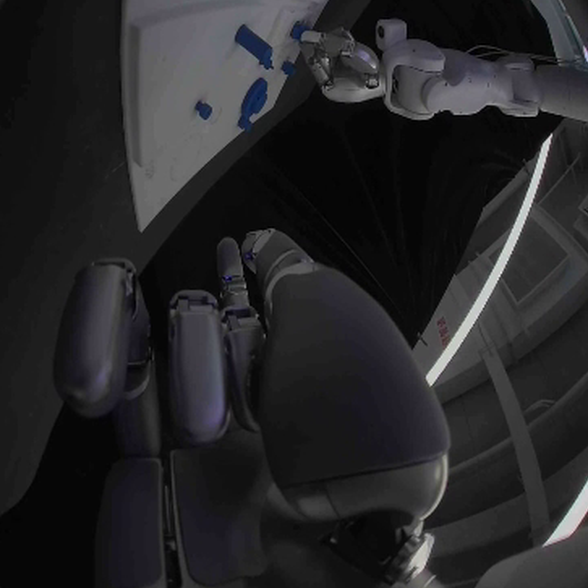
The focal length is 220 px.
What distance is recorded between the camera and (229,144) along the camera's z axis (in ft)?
1.17

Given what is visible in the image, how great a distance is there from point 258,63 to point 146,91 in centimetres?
20.2

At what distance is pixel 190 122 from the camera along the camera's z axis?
0.18 m

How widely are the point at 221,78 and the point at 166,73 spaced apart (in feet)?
0.27

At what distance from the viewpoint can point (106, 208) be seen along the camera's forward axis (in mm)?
153

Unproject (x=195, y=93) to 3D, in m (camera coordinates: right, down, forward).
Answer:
(-0.088, -0.147, 0.154)

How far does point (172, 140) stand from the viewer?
171 mm

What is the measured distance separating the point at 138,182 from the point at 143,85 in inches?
3.85

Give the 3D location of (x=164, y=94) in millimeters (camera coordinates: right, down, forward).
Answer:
(-97, -123, 122)

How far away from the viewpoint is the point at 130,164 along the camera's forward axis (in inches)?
6.03

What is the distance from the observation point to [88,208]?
5.07 inches

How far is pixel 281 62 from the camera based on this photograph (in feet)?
0.97

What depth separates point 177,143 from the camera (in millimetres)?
200

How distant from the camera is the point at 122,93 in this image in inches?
4.00

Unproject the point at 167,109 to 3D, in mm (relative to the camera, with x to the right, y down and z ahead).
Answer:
(-102, -123, 137)

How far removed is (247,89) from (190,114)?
145 mm
